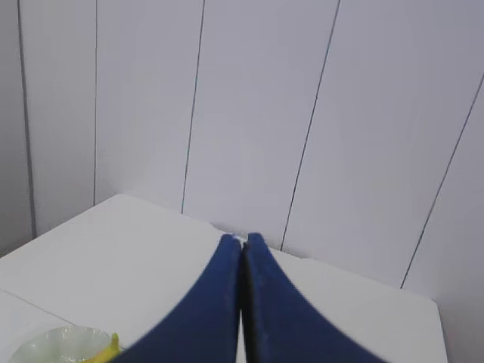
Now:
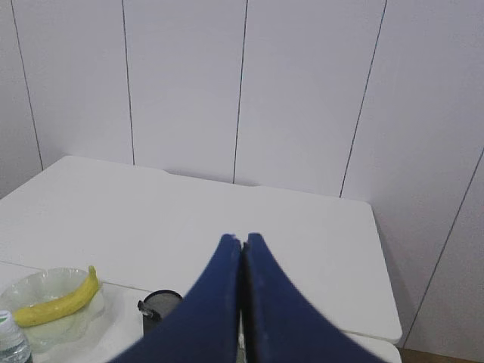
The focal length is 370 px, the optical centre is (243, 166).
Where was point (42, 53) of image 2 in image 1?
[114, 92]
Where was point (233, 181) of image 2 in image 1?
[281, 248]
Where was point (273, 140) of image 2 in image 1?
[331, 211]
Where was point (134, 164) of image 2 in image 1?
[182, 213]
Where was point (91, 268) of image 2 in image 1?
[114, 336]
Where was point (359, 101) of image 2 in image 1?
[438, 185]
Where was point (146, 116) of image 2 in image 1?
[201, 165]
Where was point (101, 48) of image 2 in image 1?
[169, 95]
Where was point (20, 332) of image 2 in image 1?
out of view
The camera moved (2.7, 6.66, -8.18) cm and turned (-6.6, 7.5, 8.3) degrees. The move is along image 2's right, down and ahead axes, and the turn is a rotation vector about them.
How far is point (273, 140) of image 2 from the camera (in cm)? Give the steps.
Match in image 1: (331, 211)
Lens distortion: small
Corrected for the turn = (331, 211) rotated by (6.6, -7.5, -8.3) degrees = (283, 158)
Shift in y = 158 - 140 = 18 px
Pixels from centre = 158 - 166 = -8 px
Depth = (focal length · move down - pixels from centre · move ahead) / shift = (370 · 6.66 - (-8) · (-8.18)) / 18 = (2464.2 - 65.44) / 18 = 2398.76 / 18 = 133.3 cm
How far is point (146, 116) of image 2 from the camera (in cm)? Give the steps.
Match in image 1: (201, 165)
Lens distortion: small
Corrected for the turn = (201, 165) rotated by (6.6, -7.5, -8.3) degrees = (148, 132)
Shift in y = 132 - 116 = 16 px
Pixels from centre = 132 - 166 = -34 px
Depth = (focal length · move down - pixels from centre · move ahead) / shift = (370 · 6.66 - (-34) · (-8.18)) / 16 = (2464.2 - 278.12) / 16 = 2186.08 / 16 = 136.6 cm
